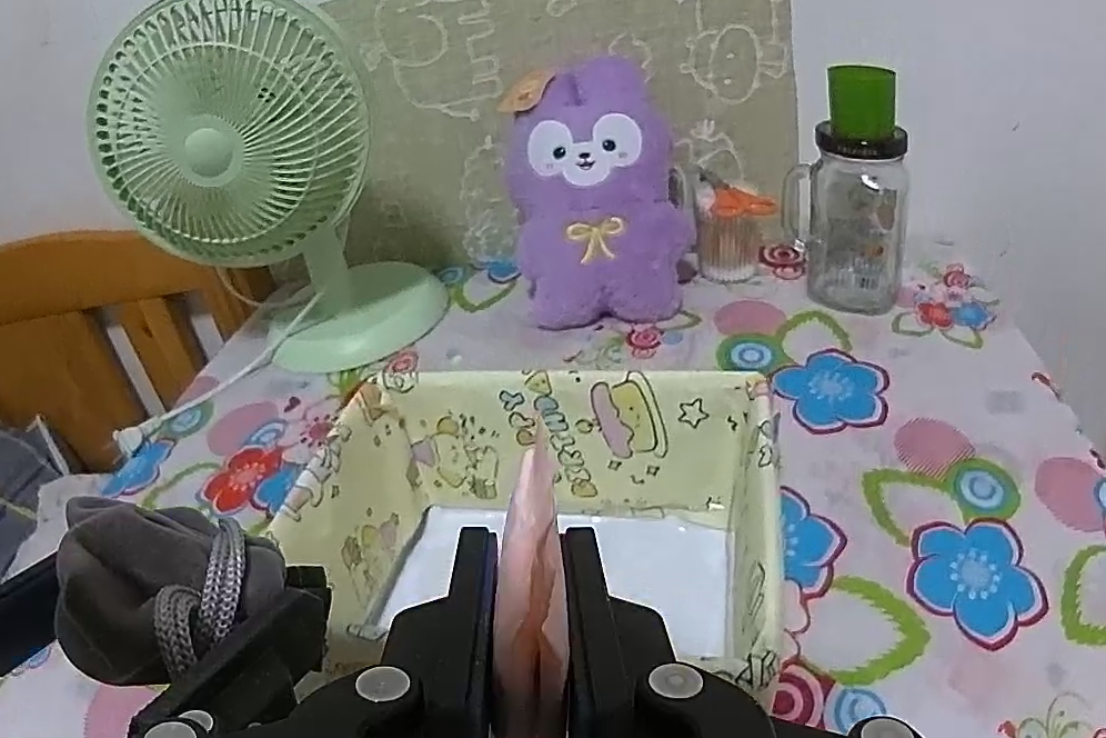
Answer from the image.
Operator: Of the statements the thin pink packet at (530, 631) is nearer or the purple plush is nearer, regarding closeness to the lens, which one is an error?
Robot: the purple plush is nearer
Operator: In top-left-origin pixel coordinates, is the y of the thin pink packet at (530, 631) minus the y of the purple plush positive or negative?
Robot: positive
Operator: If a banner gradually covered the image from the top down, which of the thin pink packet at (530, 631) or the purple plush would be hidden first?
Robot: the purple plush
